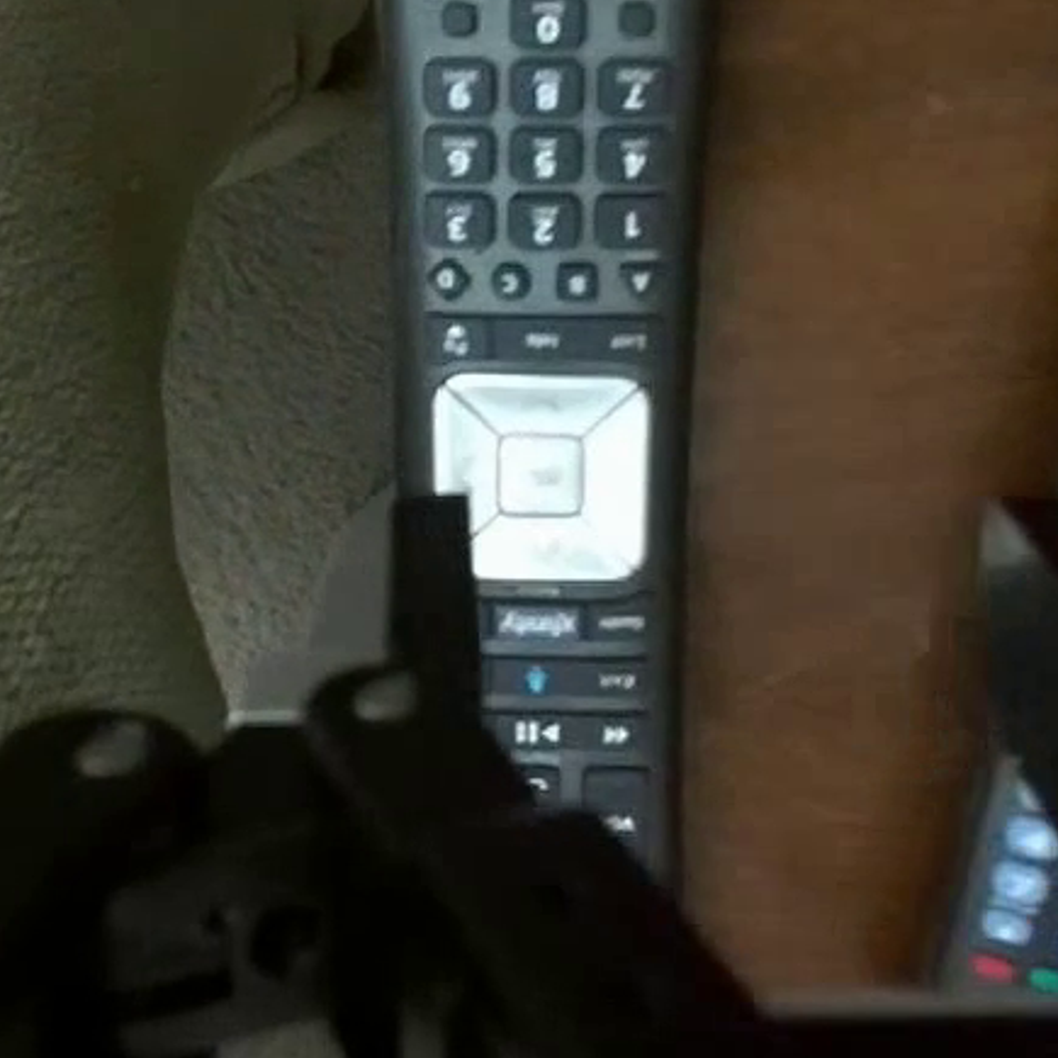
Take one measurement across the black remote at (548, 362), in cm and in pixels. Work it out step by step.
Real size ≈ 4.5 cm
Endpoints: (399, 356), (688, 369)
Size in pixels = √((688 - 399)² + (369 - 356)²) = 289 px
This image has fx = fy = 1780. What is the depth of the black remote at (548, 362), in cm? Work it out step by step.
Depth = focal length × real size / size in pixels = 1780 × 4.5 / 289 = 27.7 cm
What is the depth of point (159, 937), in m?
0.114
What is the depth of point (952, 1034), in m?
0.096
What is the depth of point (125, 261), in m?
0.354
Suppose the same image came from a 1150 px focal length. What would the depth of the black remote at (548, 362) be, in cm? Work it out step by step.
Depth = focal length × real size / size in pixels = 1150 × 4.5 / 289 = 17.9 cm
